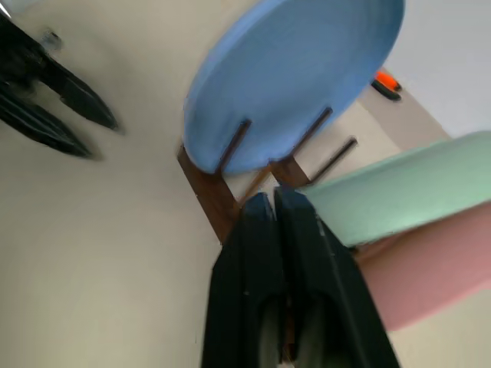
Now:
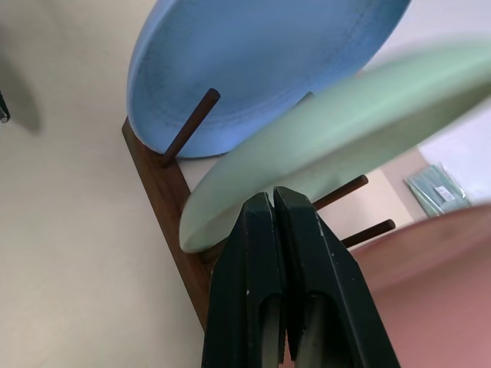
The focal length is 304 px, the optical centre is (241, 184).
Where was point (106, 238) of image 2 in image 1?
[171, 243]
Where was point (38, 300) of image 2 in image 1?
[128, 290]
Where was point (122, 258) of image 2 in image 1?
[185, 258]
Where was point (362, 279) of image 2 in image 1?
on the gripper
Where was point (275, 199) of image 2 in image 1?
on the gripper
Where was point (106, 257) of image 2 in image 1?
[173, 258]
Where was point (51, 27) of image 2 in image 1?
[114, 81]
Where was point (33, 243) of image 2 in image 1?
[120, 249]
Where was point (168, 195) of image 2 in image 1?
[217, 204]
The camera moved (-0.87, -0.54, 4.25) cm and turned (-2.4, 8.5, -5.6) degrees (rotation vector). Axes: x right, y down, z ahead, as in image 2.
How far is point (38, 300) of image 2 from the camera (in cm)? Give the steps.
Same point in image 1: (128, 290)
Lens distortion: small
Corrected for the turn = (128, 290) rotated by (2.4, -8.5, 5.6) degrees = (65, 269)
Disparity in y = 269 - 300 = -31 px
Pixels from centre = 269 - 184 = 85 px
Depth = (focal length * move down - pixels from centre * move ahead) / disparity = (304 * (-0.54) - 85 * 4.25) / (-31) = (-164.16 - 361.25) / (-31) = -525.41 / (-31) = 16.9 cm
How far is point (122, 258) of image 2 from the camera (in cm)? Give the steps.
Same point in image 1: (185, 258)
Lens distortion: small
Corrected for the turn = (185, 258) rotated by (2.4, -8.5, 5.6) degrees = (131, 239)
Disparity in y = 239 - 258 = -19 px
Pixels from centre = 239 - 184 = 55 px
Depth = (focal length * move down - pixels from centre * move ahead) / disparity = (304 * (-0.54) - 55 * 4.25) / (-19) = (-164.16 - 233.75) / (-19) = -397.91 / (-19) = 20.9 cm
